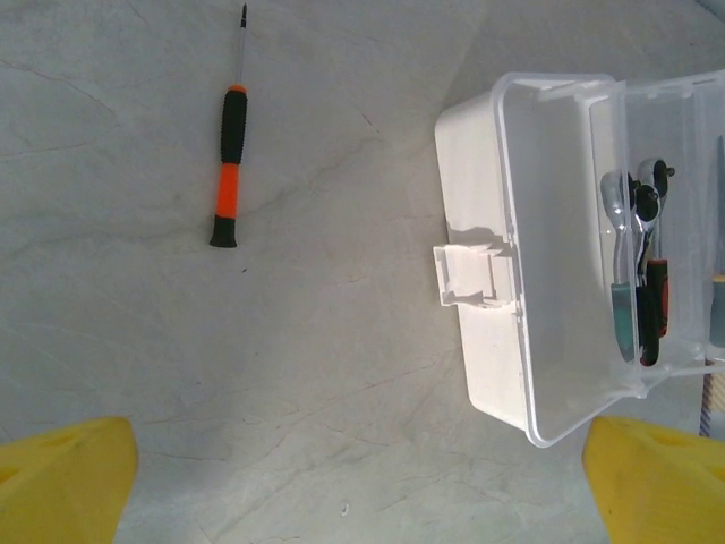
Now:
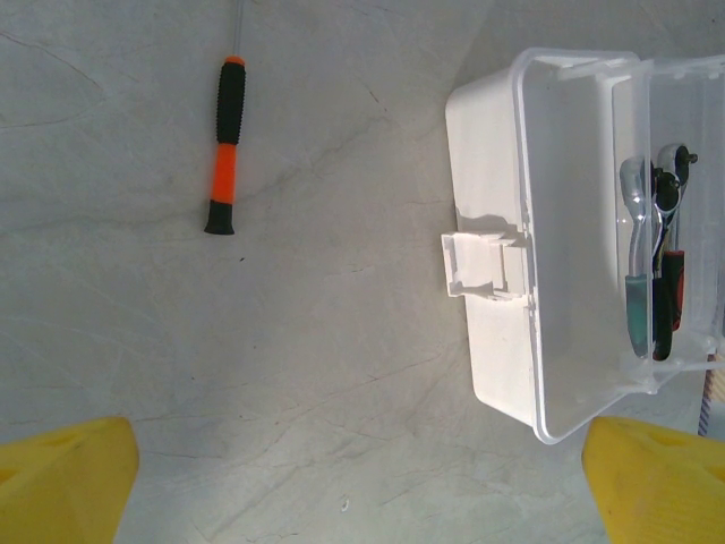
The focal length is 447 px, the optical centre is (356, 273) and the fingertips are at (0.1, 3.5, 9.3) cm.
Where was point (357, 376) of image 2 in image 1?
[355, 383]
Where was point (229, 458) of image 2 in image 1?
[232, 461]
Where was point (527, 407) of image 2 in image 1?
[519, 412]
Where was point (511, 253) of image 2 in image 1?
[498, 262]
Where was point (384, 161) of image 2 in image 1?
[377, 178]
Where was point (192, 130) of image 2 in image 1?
[199, 152]
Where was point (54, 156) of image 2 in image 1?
[74, 177]
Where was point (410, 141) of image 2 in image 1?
[402, 159]
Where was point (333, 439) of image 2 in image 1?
[332, 443]
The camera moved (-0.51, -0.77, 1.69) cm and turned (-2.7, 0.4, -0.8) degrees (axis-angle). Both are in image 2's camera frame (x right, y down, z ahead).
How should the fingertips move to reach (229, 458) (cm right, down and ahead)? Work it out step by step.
In image 1: (232, 461)
Lens distortion: small
Without the rotation = (232, 461) rotated by (2.7, -0.4, 0.8) degrees = (229, 435)
Parallax in y = 435 − 458 = -23 px
Pixels from centre = 435 − 273 = 162 px
Depth = (focal length × move down − pixels from centre × move ahead) / parallax = (447 × (-0.77) − 162 × 1.69) / (-23) = (-344.19 − 273.78) / (-23) = -617.97 / (-23) = 26.9 cm
Right of the camera = (x − centre x) × depth / focal length = (229 − 356) × 26.9 / 447 = -7.6 cm
Down from the camera = (y − centre y) × depth / focal length = (458 − 273) × 26.9 / 447 = 11.1 cm
Offset = (right, down, depth) − fingertips = (-7.6, 11.1, 26.9) − (0.1, 3.5, 9.3) = (-7.7, 7.6, 17.6) cm
Between the fingers? no
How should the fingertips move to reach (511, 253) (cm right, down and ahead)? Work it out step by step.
In image 1: (498, 262)
Lens distortion: small
Without the rotation = (498, 262) rotated by (2.7, -0.4, 0.8) degrees = (495, 243)
Parallax in x = 495 − 511 = -16 px
Pixels from centre = 495 − 356 = 139 px
Depth = (focal length × move right − pixels from centre × move ahead) / parallax = (447 × (-0.51) − 139 × 1.69) / (-16) = (-227.97 − 234.91) / (-16) = -462.88 / (-16) = 28.9 cm
Right of the camera = (x − centre x) × depth / focal length = (511 − 356) × 28.9 / 447 = 10.0 cm
Down from the camera = (y − centre y) × depth / focal length = (253 − 273) × 28.9 / 447 = -1.3 cm
Offset = (right, down, depth) − fingertips = (10.0, -1.3, 28.9) − (0.1, 3.5, 9.3) = (9.9, -4.8, 19.6) cm
Between the fingers? no
